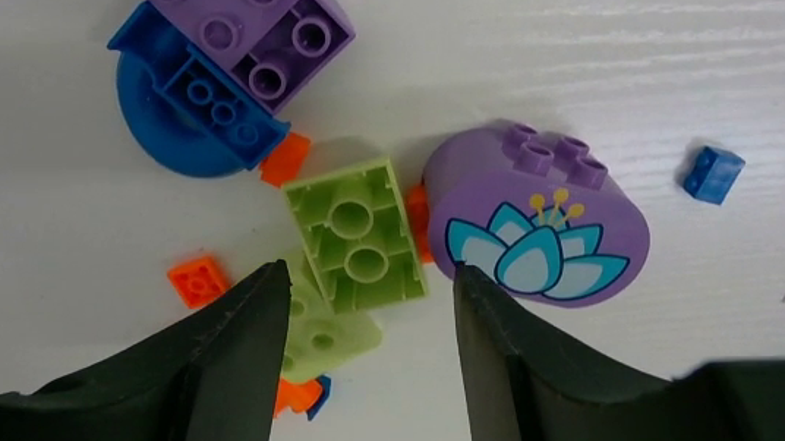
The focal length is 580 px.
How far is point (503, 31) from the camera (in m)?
0.162
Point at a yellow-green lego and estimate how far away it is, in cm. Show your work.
Pixel: (349, 211)
Edges: (307, 254), (407, 224)
Size in pixels = sqrt((407 - 307)^2 + (254 - 224)^2) = 104 px
Actual size: about 3.1 cm
Depth = focal length * actual size / size in pixels = 580 * 3.1 / 104 = 17.3 cm
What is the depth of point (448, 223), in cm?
15.5
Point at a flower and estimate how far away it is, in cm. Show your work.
Pixel: (533, 255)
Edges: (451, 259), (597, 246)
Size in pixels = sqrt((597 - 451)^2 + (259 - 246)^2) = 147 px
Actual size: about 4.0 cm
Depth = focal length * actual size / size in pixels = 580 * 4.0 / 147 = 15.8 cm
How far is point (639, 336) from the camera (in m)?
0.213
